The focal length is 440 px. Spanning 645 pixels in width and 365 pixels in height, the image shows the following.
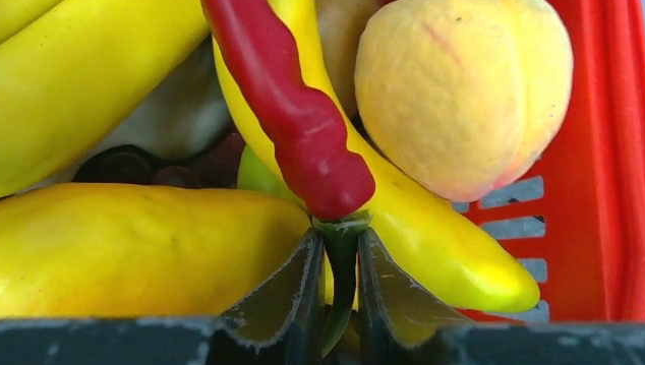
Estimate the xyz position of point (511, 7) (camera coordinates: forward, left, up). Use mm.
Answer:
(141, -62, 58)

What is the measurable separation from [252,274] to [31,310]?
5.7 centimetres

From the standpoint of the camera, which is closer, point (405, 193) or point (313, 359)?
point (313, 359)

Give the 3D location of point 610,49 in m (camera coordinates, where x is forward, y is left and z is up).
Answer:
(0.154, -0.105, 0.049)

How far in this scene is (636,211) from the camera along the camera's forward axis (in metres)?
0.140

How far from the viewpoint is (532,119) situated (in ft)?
0.478

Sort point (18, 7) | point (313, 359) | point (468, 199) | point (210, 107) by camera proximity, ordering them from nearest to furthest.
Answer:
point (313, 359) → point (18, 7) → point (468, 199) → point (210, 107)

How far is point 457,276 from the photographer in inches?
5.89

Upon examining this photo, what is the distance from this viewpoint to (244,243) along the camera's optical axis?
0.137m

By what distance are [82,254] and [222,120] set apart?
0.325ft

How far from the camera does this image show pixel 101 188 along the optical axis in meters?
0.122

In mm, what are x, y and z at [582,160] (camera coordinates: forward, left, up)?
(152, -94, 8)

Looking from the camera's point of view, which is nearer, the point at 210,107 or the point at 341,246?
the point at 341,246

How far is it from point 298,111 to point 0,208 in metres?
0.075

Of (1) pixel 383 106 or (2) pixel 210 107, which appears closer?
(1) pixel 383 106

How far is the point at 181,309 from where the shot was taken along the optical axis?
0.395ft

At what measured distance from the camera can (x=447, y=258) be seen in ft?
0.490

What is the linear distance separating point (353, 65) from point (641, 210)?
112 mm

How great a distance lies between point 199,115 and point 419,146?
9.4 cm

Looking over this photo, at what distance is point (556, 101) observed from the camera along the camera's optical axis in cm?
14.8

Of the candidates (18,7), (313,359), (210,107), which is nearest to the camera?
(313,359)

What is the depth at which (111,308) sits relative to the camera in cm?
10.9

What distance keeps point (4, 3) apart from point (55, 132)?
0.119 ft
